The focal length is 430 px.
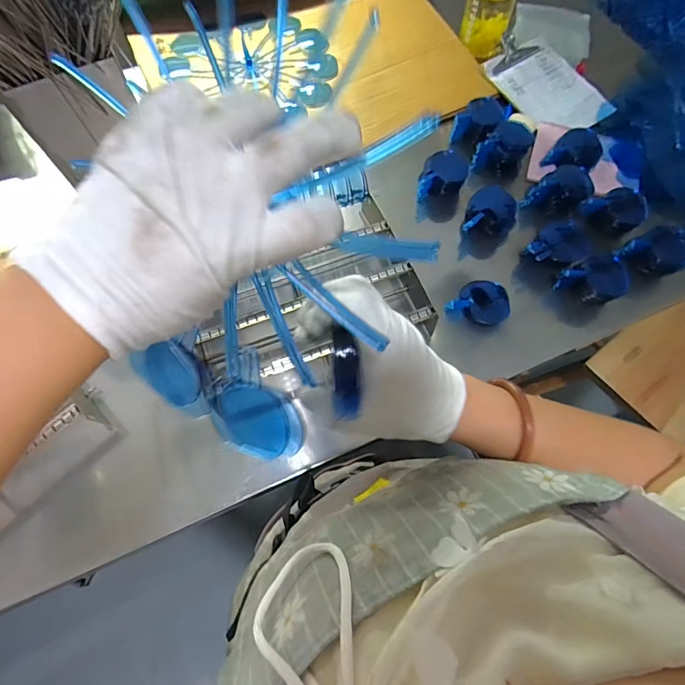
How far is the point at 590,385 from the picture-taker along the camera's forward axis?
79.8cm

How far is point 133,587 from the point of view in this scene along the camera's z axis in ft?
3.798

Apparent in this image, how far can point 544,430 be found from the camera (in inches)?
14.56

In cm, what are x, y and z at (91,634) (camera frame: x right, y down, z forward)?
(-66.2, 76.8, 113.9)

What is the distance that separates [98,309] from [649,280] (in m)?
0.741

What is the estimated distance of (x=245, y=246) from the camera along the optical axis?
0.197 metres

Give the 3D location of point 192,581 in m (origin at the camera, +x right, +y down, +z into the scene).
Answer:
(-0.401, 0.639, 1.157)

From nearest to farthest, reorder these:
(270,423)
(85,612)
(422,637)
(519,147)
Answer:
(422,637)
(270,423)
(519,147)
(85,612)

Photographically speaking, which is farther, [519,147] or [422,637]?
[519,147]

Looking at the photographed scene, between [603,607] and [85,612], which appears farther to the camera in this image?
[85,612]

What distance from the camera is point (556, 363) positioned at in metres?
0.844

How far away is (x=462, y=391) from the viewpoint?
314 millimetres

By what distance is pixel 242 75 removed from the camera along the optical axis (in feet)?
2.693

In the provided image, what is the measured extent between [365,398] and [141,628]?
1.247m

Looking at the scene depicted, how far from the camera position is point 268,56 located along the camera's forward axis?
2.764 ft

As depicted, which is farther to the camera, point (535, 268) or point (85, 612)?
point (85, 612)

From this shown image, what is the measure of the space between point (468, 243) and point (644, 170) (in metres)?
0.341

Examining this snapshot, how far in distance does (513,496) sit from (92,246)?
0.802ft

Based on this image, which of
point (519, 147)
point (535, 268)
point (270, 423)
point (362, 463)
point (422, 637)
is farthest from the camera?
point (519, 147)

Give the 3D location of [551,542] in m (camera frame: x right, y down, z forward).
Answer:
(0.101, 0.097, 0.210)

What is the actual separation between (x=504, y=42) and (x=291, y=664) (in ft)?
3.314

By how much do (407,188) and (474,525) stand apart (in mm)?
616

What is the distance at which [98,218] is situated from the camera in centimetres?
19.0
